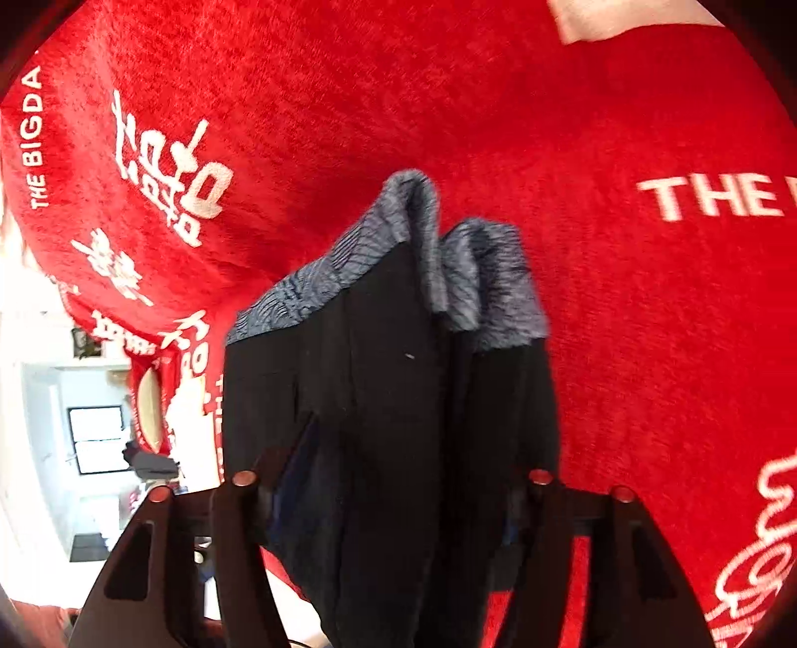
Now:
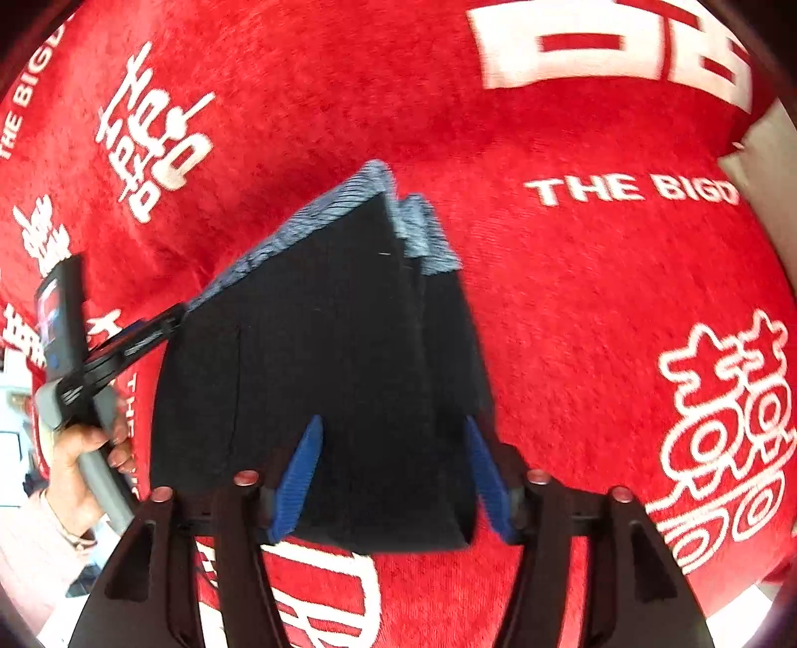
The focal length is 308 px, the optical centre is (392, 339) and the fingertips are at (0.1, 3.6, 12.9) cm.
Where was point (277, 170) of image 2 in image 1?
[317, 183]
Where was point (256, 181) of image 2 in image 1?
[298, 197]
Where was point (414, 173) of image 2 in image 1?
[493, 165]
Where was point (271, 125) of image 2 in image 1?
[285, 139]
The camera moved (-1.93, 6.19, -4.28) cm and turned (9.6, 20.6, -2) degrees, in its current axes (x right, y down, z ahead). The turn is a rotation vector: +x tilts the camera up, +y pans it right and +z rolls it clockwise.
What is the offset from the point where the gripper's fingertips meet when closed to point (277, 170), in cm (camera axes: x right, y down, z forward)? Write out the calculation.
In image 1: (317, 183)
Lens distortion: too large to triangulate
Depth: about 22.2 cm
Right of the camera: about -9.8 cm
Down from the camera: about -14.5 cm
Offset = (right, down, depth) - fingertips = (-9.8, -14.5, 22.2) - (0.1, 3.6, 12.9) = (-9.9, -18.1, 9.3) cm
Is that point where the fingertips would close? no
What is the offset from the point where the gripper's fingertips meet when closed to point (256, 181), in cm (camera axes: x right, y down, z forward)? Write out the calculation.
In image 1: (298, 197)
Lens distortion: too large to triangulate
Depth: about 22.9 cm
Right of the camera: about -12.1 cm
Down from the camera: about -14.1 cm
Offset = (right, down, depth) - fingertips = (-12.1, -14.1, 22.9) - (0.1, 3.6, 12.9) = (-12.2, -17.7, 10.0) cm
Is that point where the fingertips would close? no
